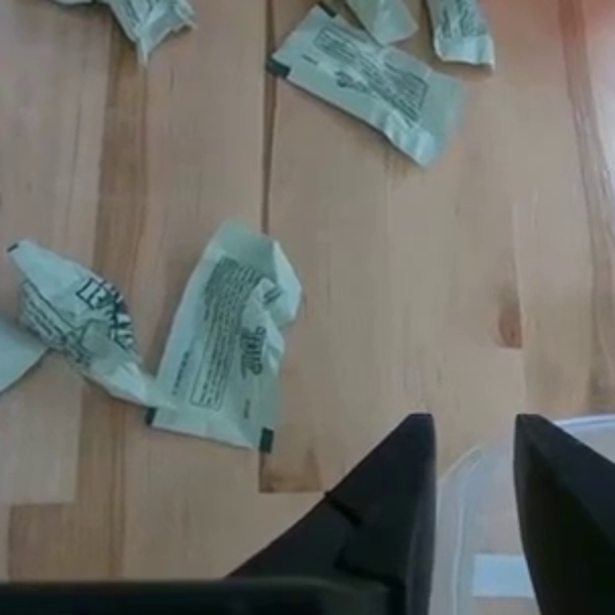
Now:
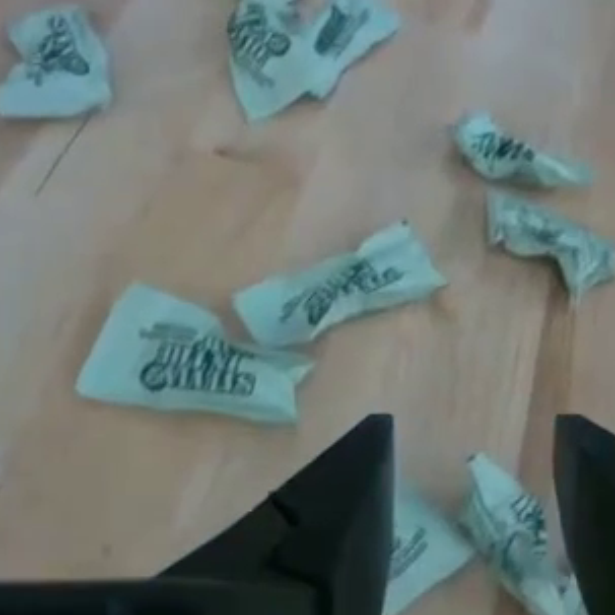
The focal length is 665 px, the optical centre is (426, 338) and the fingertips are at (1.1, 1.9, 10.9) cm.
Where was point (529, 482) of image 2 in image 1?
[105, 268]
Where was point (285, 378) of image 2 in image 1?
out of view
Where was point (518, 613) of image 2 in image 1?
[108, 401]
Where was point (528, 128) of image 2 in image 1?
out of view
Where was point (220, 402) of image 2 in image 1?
out of view
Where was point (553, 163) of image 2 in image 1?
out of view
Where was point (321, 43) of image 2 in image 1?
out of view
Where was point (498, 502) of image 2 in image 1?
[60, 291]
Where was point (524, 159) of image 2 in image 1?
out of view
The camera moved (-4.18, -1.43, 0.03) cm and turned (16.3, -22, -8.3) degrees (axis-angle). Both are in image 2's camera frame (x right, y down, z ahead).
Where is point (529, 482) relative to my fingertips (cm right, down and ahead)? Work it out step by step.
Same point in image 1: (105, 268)
Lens distortion: small
Corrected for the turn = (105, 268) rotated by (-16.3, 22, 8.3) degrees = (381, 434)
Disparity in x = 381 - 529 = -148 px
Pixels from centre = 381 - 426 = -45 px
Depth = (focal length · move right - pixels from centre · move ahead) / disparity = (665 · (-4.18) - (-45) · 0.03) / (-148) = (-2779.7 - (-1.35)) / (-148) = -2778.35 / (-148) = 18.8 cm
Right of the camera = (x - centre x) · depth / focal length = (529 - 426) · 18.8 / 665 = 2.9 cm
Down from the camera = (y - centre y) · depth / focal length = (482 - 338) · 18.8 / 665 = 4.1 cm
From the fingertips = (right, down, depth) - fingertips = (2.9, 4.1, 18.8) - (1.1, 1.9, 10.9) = (1.8, 2.2, 7.9) cm
Would closing now pinch that exact spot? no
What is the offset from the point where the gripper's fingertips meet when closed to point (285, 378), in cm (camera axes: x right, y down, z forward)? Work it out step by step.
Same point in image 1: out of view, so can't triangulate
Depth ≈ 18.2 cm
Right of the camera = (x - centre x) · depth / focal length = (285 - 426) · 18.2 / 665 = -3.9 cm
Down from the camera = (y - centre y) · depth / focal length = (378 - 338) · 18.2 / 665 = 1.1 cm
From the fingertips = (right, down, depth) - fingertips = (-3.9, 1.1, 18.2) - (1.1, 1.9, 10.9) = (-5.0, -0.8, 7.3) cm
Would closing now pinch that exact spot? no
